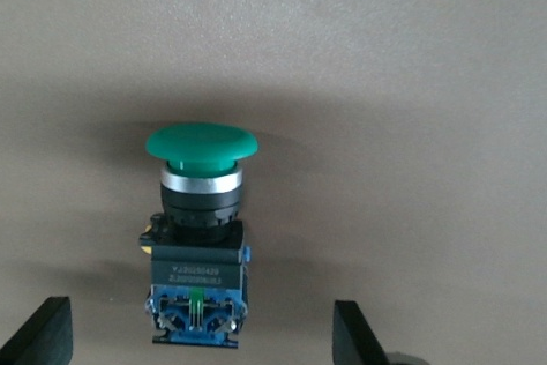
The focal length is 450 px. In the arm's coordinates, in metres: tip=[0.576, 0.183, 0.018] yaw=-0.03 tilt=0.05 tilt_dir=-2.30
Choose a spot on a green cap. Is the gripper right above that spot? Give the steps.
Green cap: pixel (201, 149)
Going straight down, the gripper lands at: (206, 311)
Error right in the picture ≈ 0.000 m
Error up in the picture ≈ 0.061 m
Picture right, in the arm's axes = (cos(yaw), sin(yaw)) = (cos(-0.03), sin(-0.03)) = (1.000, -0.030)
Picture up, in the arm's axes = (-sin(yaw), cos(yaw)) = (0.030, 1.000)
Move = error right · picture right + error up · picture up = 0.000 · (1.000, -0.030) + 0.061 · (0.030, 1.000) = (0.002, 0.061) m
Goal = tip + move = (0.576, 0.183) + (0.002, 0.061) = (0.578, 0.244) m
Distance to move = √(0.002² + 0.061²) = 0.061 m
Lined up (within 0.02 m)? 0.061 ≥ 0.02, so no
